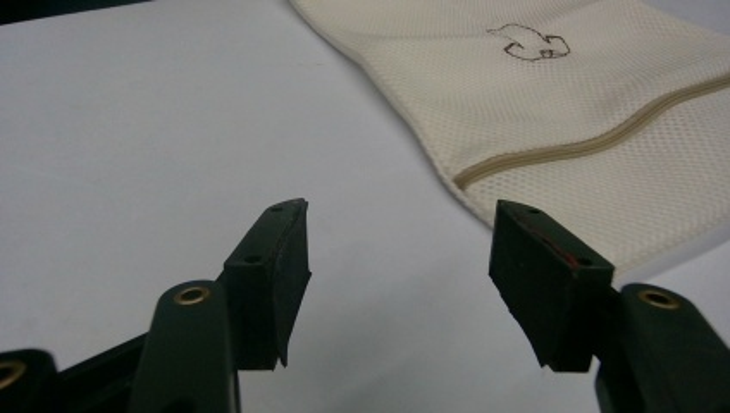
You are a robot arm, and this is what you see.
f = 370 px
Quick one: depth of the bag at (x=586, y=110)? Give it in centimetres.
It's roughly 26.6 centimetres from the lens.

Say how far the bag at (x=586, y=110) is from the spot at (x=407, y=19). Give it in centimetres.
Roughly 18.7 centimetres.

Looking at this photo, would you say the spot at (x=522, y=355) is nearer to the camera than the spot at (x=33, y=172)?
yes

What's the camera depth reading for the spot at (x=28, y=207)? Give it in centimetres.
Maybe 19.6 centimetres.

